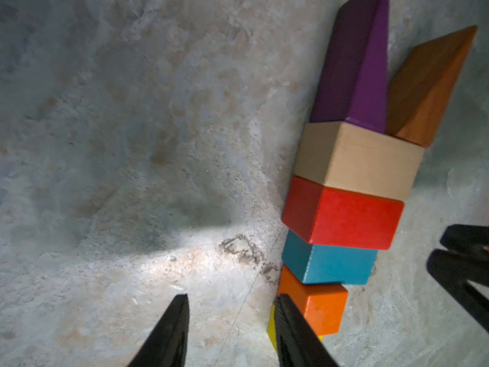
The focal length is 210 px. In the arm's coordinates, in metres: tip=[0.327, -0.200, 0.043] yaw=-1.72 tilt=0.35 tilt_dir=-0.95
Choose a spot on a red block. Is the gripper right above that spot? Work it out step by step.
Red block: pixel (332, 217)
Where the gripper would land: (216, 261)
Error right in the picture ≈ 0.057 m
Error up in the picture ≈ 0.032 m
Picture right, in the arm's axes = (cos(yaw), sin(yaw)) = (cos(-1.72), sin(-1.72)) = (-0.149, -0.989)
Picture up, in the arm's axes = (-sin(yaw), cos(yaw)) = (0.989, -0.149)
Move = error right × picture right + error up × picture up = 0.057 × (-0.149, -0.989) + 0.032 × (0.989, -0.149) = (0.023, -0.061) m
New position = tip + move = (0.327, -0.200) + (0.023, -0.061) = (0.350, -0.261) m
Length of the move = √(0.023² + (-0.061)²) = 0.065 m
Lined up (within 0.02 m)? 0.065 ≥ 0.02, so no
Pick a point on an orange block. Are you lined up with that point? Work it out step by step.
Orange block: pixel (320, 300)
Where the gripper would land: (216, 261)
Error right in the picture ≈ 0.056 m
Error up in the picture ≈ -0.017 m
Picture right, in the arm's axes = (cos(yaw), sin(yaw)) = (cos(-1.72), sin(-1.72)) = (-0.149, -0.989)
Picture up, in the arm's axes = (-sin(yaw), cos(yaw)) = (0.989, -0.149)
Move = error right × picture right + error up × picture up = 0.056 × (-0.149, -0.989) + (-0.017) × (0.989, -0.149) = (-0.025, -0.053) m
New position = tip + move = (0.327, -0.200) + (-0.025, -0.053) = (0.302, -0.253) m
Length of the move = √((-0.025)² + (-0.053)²) = 0.059 m
Lined up (within 0.02 m)? 0.059 ≥ 0.02, so no
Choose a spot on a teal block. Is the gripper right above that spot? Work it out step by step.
Teal block: pixel (318, 264)
Where the gripper would land: (216, 261)
Error right in the picture ≈ 0.055 m
Error up in the picture ≈ 0.003 m
Picture right, in the arm's axes = (cos(yaw), sin(yaw)) = (cos(-1.72), sin(-1.72)) = (-0.149, -0.989)
Picture up, in the arm's axes = (-sin(yaw), cos(yaw)) = (0.989, -0.149)
Move = error right × picture right + error up × picture up = 0.055 × (-0.149, -0.989) + 0.003 × (0.989, -0.149) = (-0.005, -0.055) m
New position = tip + move = (0.327, -0.200) + (-0.005, -0.055) = (0.322, -0.255) m
Length of the move = √((-0.005)² + (-0.055)²) = 0.055 m
Lined up (within 0.02 m)? 0.055 ≥ 0.02, so no
